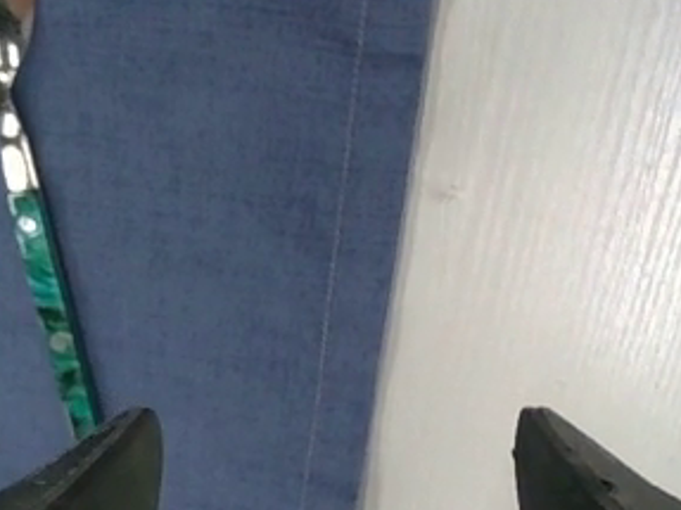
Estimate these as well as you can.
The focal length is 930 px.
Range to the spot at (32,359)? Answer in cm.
about 35.4 cm
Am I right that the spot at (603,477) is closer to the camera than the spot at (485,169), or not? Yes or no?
yes
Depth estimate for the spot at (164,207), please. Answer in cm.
about 32.5 cm
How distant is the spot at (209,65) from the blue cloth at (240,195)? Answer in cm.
about 4.4 cm
